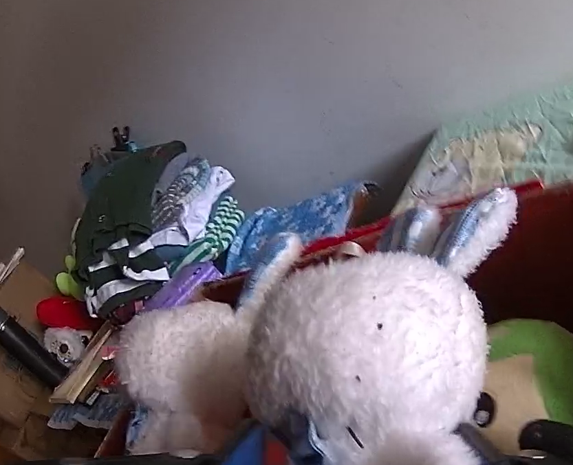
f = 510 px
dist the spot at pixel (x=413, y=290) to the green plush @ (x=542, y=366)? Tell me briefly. Estimated: 6.1 cm.
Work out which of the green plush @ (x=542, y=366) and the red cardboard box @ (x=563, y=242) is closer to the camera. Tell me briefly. the green plush
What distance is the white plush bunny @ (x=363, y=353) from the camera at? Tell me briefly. About 11.5 cm.
